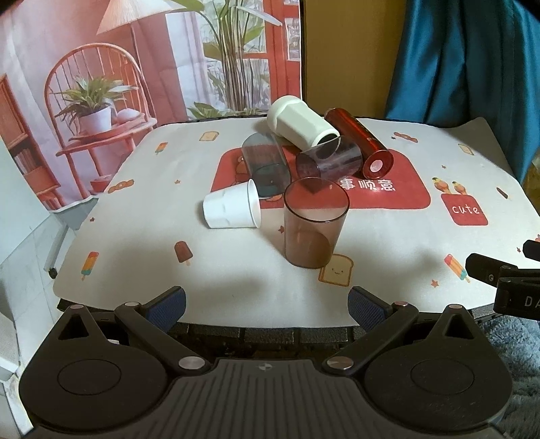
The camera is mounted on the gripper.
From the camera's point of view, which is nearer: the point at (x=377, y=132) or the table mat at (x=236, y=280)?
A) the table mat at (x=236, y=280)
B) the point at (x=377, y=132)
A) the table mat at (x=236, y=280)
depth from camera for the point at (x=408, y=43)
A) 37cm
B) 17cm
A) 37cm
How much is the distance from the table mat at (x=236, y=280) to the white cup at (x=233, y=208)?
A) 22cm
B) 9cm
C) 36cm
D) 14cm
B) 9cm
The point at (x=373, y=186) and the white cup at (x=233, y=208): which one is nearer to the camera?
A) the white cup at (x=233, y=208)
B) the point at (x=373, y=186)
A) the white cup at (x=233, y=208)
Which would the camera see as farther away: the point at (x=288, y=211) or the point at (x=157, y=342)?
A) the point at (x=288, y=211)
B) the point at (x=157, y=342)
A) the point at (x=288, y=211)
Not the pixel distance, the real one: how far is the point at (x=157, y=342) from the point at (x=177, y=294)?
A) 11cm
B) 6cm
B) 6cm
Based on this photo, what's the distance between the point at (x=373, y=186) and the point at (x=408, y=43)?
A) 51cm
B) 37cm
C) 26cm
B) 37cm
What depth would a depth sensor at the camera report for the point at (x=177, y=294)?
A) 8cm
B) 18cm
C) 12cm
C) 12cm
